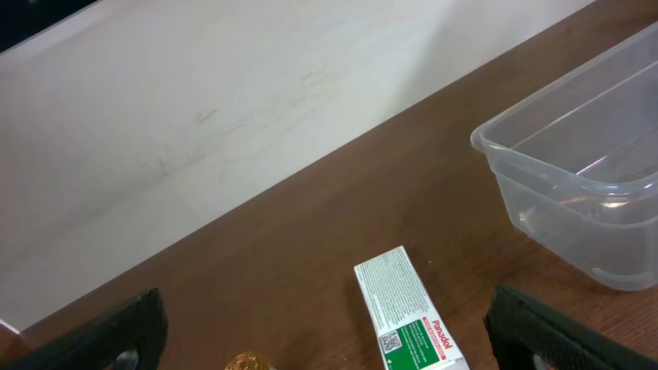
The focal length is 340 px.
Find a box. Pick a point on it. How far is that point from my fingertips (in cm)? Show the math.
Where the fingertips would meet: at (327, 304), depth ≈ 9.5 cm
Box: at (416, 342), depth ≈ 23.0 cm
Forward = object depth − fingertip depth = 23.0 − 9.5 = 13.5 cm
Right of the fingertips ≈ 6.1 cm
Down from the fingertips ≈ 7.5 cm
Straight-line distance = √(forward² + right² + down²) = √(13.5² + 6.1² + 7.5²) = 16.6 cm
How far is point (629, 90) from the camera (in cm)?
30.0
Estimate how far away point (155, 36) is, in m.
0.50
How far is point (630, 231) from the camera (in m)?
0.19
